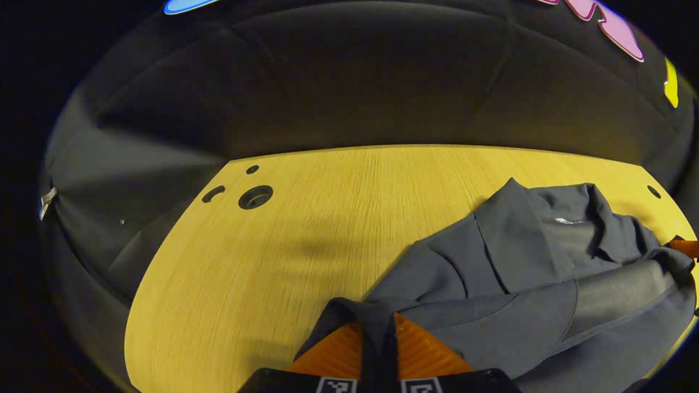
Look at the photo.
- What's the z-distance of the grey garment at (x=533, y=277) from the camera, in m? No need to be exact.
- 0.14 metres
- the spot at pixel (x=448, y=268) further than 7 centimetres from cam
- yes
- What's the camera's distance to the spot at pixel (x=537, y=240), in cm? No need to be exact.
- 17 centimetres
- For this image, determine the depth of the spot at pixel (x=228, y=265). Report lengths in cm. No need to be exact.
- 22 centimetres
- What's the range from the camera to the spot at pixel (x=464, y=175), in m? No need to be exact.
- 0.28 metres
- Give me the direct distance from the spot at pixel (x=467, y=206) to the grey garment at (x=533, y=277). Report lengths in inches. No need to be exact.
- 5 inches
